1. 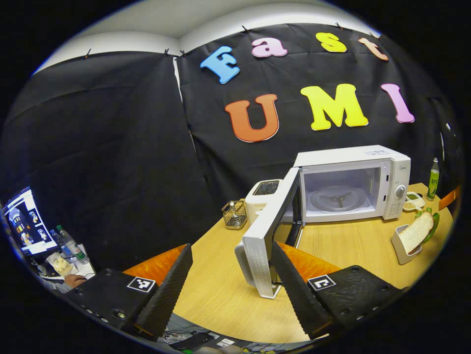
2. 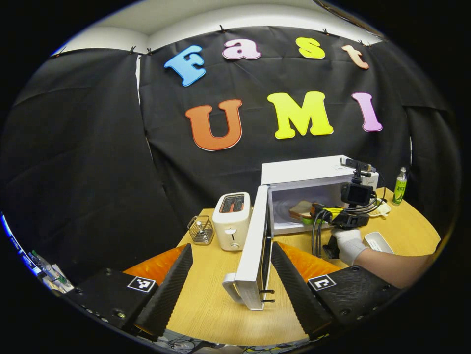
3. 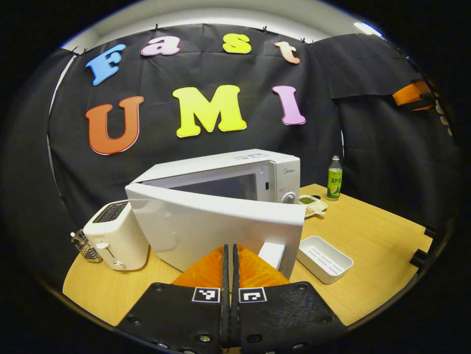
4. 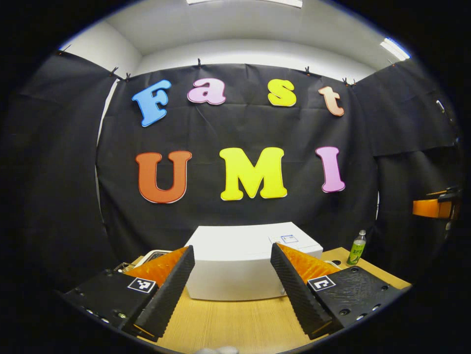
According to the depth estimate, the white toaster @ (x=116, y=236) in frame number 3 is 242 millimetres from the camera.
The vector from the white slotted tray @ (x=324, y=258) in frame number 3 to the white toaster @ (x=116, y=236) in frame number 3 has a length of 477 millimetres.
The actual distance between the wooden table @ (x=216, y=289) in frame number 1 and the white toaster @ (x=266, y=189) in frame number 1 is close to 393 millimetres.
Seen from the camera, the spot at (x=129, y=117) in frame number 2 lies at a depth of 621 millimetres.
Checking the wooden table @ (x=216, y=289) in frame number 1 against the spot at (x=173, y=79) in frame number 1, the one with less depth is the wooden table @ (x=216, y=289) in frame number 1.
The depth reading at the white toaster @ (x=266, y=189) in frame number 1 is 531 millimetres.
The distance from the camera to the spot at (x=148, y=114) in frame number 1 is 698 millimetres.
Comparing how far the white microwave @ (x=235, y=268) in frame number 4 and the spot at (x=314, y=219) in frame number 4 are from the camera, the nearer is the white microwave @ (x=235, y=268) in frame number 4.
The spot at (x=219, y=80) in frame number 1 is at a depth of 790 millimetres.
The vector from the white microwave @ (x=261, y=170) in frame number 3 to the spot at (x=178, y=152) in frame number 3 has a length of 452 millimetres.
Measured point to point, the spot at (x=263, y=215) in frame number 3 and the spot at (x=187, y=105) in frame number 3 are 709 millimetres apart.
